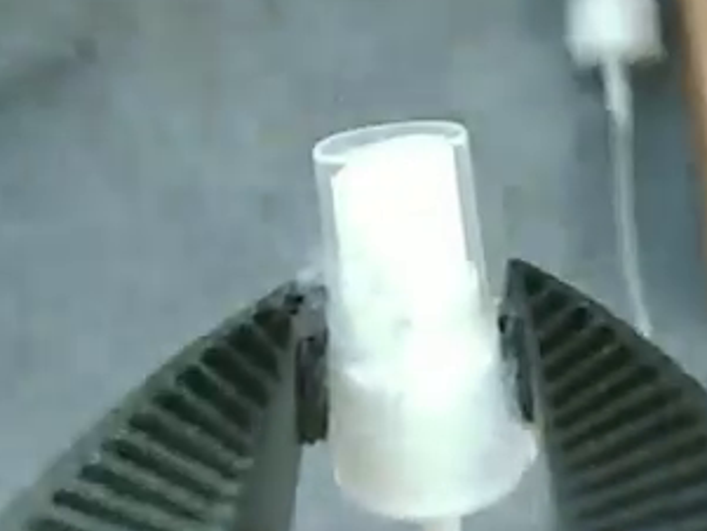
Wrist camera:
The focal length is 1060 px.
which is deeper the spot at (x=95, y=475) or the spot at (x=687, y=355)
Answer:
the spot at (x=687, y=355)
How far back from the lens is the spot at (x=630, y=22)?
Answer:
255 millimetres
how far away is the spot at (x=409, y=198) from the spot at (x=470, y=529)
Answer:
187 millimetres
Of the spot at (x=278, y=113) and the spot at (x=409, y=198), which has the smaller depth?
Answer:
the spot at (x=409, y=198)
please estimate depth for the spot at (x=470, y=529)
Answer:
293 millimetres
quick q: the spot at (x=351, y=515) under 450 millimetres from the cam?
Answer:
yes
